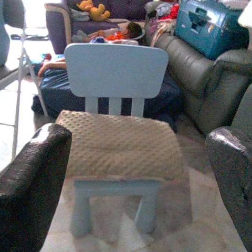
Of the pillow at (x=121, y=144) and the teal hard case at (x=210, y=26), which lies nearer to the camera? The pillow
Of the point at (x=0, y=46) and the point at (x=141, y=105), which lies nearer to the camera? The point at (x=141, y=105)
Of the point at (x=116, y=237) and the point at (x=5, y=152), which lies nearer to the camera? The point at (x=116, y=237)
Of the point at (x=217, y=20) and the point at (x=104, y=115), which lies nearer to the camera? The point at (x=104, y=115)
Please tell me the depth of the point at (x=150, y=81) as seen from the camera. 79.5 centimetres
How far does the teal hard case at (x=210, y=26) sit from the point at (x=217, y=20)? 6.4 centimetres
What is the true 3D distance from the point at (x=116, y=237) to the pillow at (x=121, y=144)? 41.5 centimetres
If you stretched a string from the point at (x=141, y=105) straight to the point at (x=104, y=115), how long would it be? 15.4 centimetres
